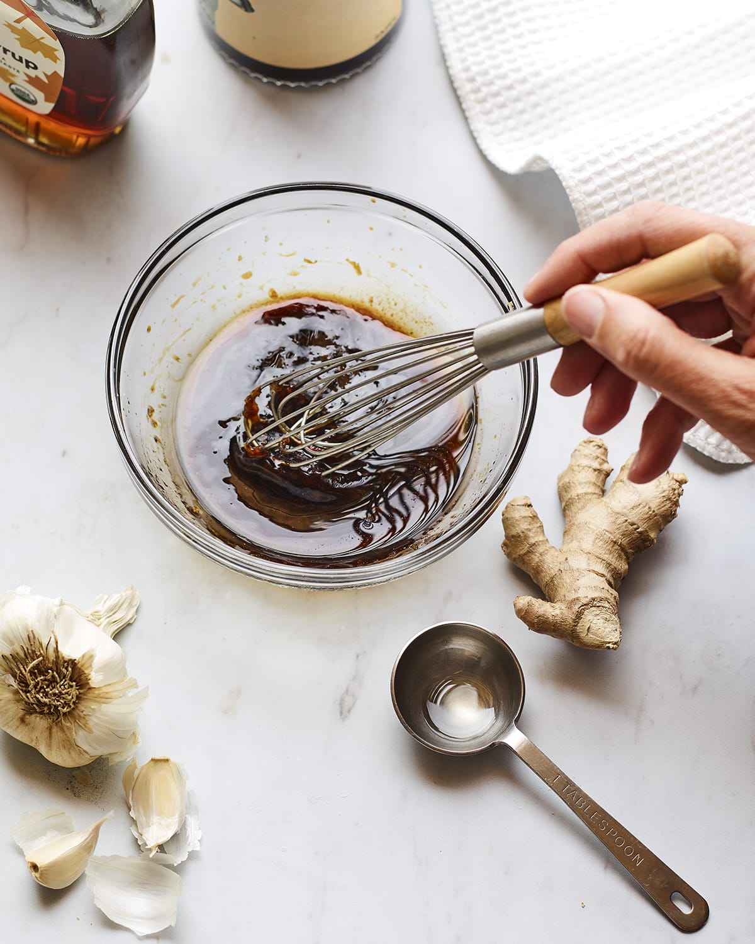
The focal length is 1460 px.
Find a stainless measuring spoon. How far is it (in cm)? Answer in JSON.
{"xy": [487, 713], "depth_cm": 47.2}
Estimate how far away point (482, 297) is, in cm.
48.4
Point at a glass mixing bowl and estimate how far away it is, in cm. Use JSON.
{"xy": [318, 266], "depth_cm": 50.4}
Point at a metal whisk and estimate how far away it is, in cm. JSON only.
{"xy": [445, 366], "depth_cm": 41.8}
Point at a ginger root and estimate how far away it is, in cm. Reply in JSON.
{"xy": [587, 545], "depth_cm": 47.1}
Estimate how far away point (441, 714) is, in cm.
47.4
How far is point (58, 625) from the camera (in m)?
0.45
